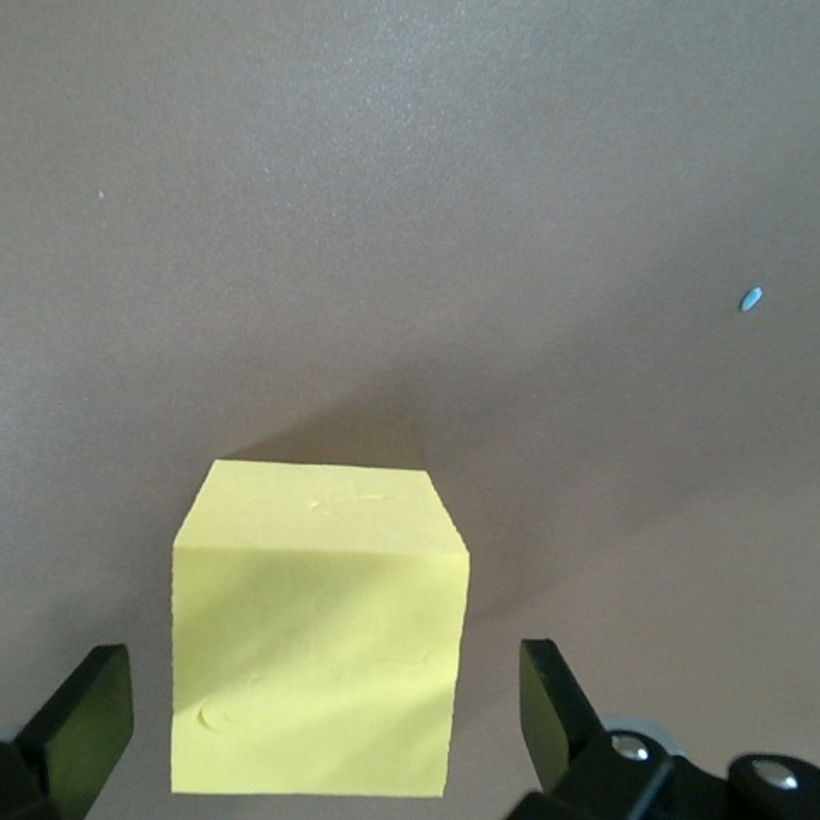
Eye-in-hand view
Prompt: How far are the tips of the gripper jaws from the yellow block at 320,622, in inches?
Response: 1.0

